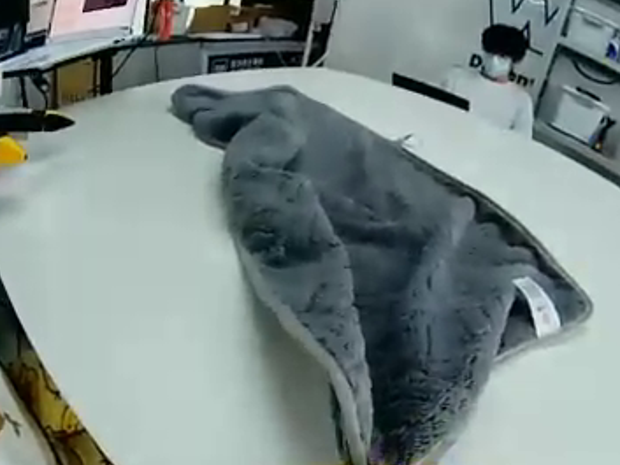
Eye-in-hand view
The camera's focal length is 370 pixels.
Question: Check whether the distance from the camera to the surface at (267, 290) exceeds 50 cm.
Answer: Nope

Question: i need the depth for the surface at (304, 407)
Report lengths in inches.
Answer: 7.1 in

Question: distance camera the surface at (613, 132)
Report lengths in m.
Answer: 1.832 m

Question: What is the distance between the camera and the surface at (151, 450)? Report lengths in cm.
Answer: 14.8 cm

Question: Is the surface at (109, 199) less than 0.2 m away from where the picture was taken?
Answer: Nope

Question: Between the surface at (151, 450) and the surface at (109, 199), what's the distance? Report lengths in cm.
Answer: 27.5 cm

